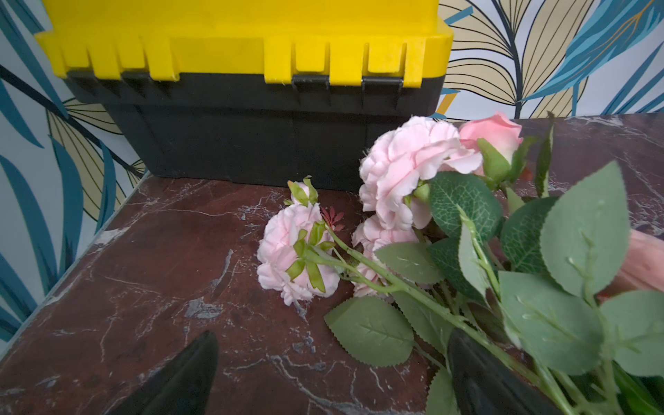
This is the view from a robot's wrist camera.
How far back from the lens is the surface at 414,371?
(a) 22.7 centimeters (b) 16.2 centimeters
(b)
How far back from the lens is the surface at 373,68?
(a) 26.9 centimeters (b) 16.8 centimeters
(b)
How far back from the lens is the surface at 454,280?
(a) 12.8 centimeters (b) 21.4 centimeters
(a)
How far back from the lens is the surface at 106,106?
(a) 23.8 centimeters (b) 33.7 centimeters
(a)
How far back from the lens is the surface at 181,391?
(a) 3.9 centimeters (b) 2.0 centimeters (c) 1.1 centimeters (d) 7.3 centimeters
(d)
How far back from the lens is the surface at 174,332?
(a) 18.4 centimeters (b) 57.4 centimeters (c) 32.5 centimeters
(a)
